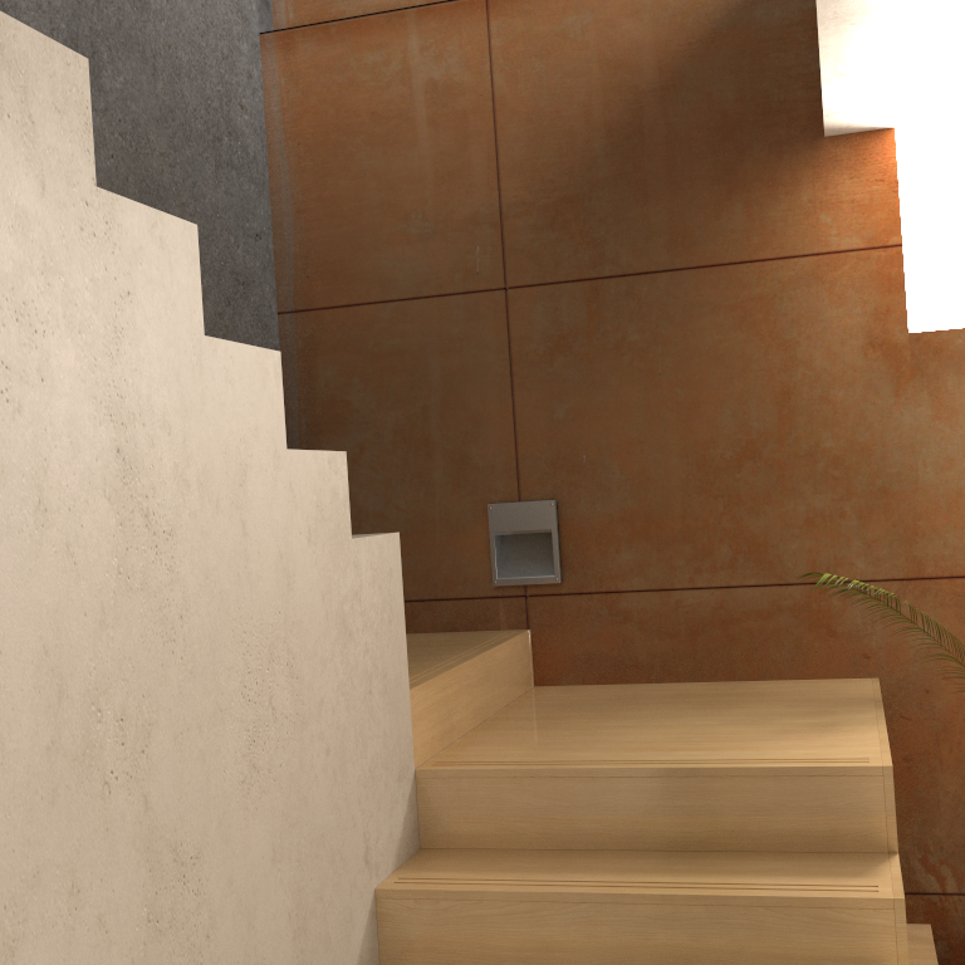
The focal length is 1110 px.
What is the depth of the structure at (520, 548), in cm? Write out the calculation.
Opposite edges: (524, 501), (524, 585)
Real size ≈ 26.5 cm
Apparent size = 585 - 501 = 84 px
Distance = focal length × real size / apparent size = 1110 × 26.5 / 84 = 350.2 cm
